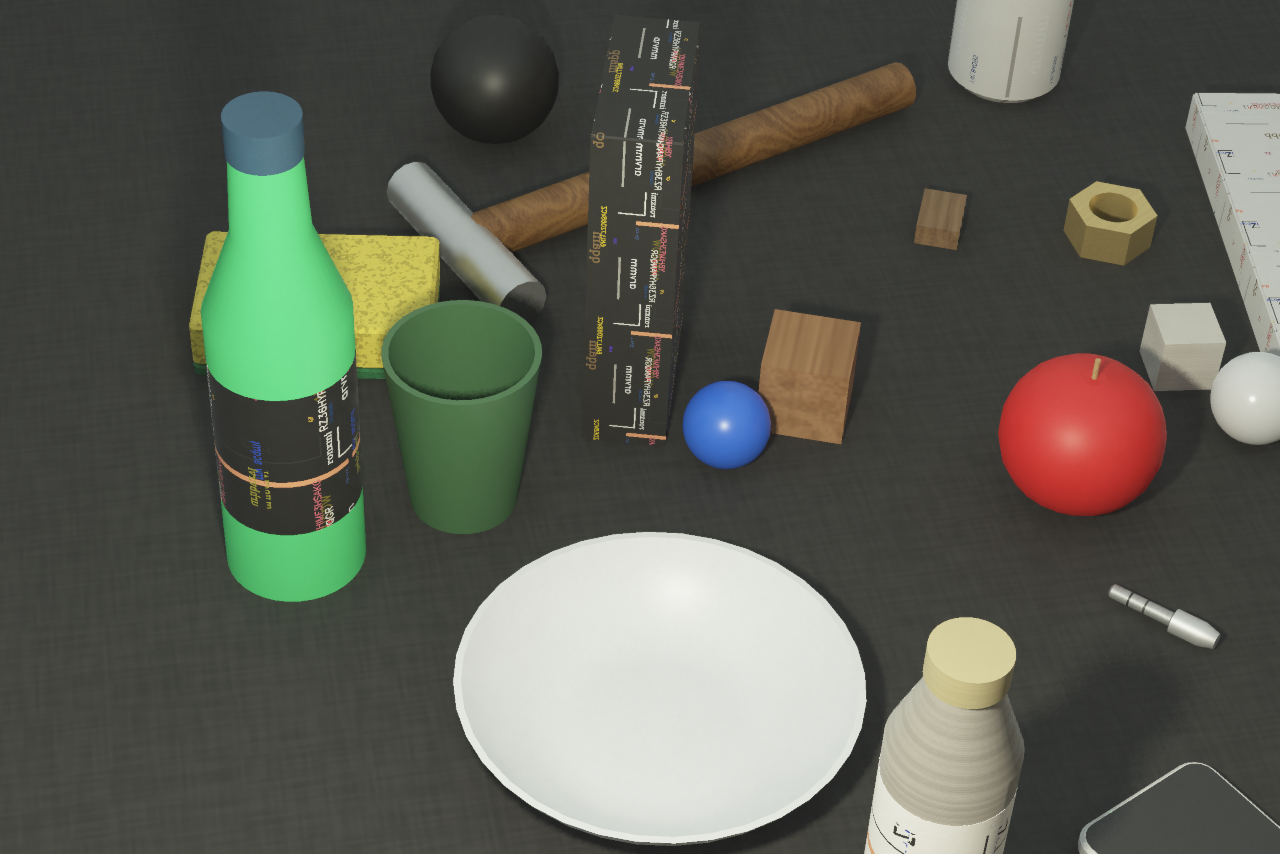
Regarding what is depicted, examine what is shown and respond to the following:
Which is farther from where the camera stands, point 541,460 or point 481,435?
point 541,460

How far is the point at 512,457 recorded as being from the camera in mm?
1060

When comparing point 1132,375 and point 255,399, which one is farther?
point 1132,375

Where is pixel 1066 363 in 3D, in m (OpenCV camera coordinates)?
(0.187, -0.028, 1.083)

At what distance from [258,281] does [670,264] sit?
195mm

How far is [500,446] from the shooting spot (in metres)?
1.05

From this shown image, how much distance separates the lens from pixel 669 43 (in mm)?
1068

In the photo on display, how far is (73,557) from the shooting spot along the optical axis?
1064mm

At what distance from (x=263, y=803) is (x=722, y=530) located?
0.799 feet

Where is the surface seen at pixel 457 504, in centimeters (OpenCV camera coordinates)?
(-7.9, 3.4, 106.8)

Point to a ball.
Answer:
(494, 79)

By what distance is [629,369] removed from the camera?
1100mm

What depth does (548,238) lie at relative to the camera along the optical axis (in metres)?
1.23

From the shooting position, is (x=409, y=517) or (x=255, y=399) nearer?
(x=255, y=399)

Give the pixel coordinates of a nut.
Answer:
[1110,223]

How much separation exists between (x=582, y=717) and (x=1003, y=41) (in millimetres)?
495

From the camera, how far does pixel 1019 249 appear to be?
1248 mm

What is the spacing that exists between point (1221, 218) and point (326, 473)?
0.51 meters

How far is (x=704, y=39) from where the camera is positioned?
1.38 m
